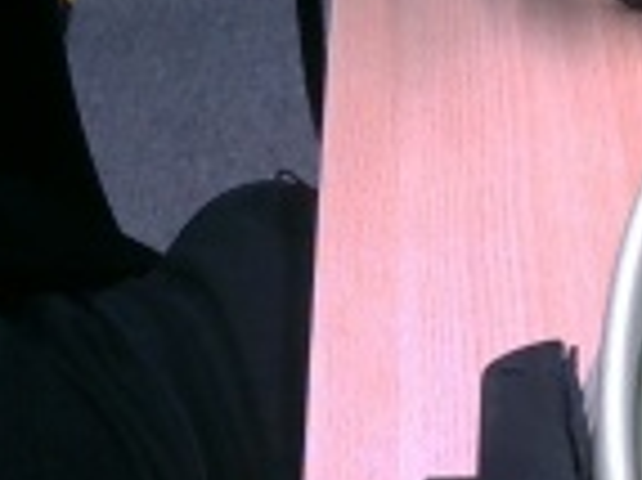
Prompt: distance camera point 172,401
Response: 307mm

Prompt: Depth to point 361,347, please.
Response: 237mm

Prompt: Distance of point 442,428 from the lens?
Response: 217mm

